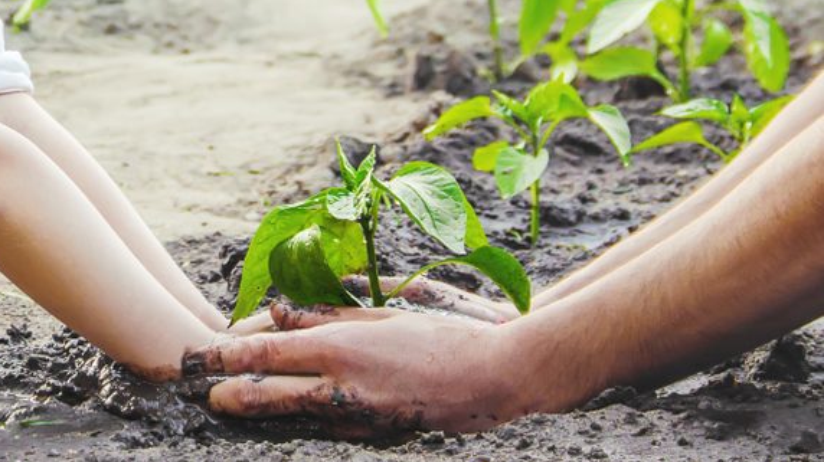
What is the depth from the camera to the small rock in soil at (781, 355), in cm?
171.5
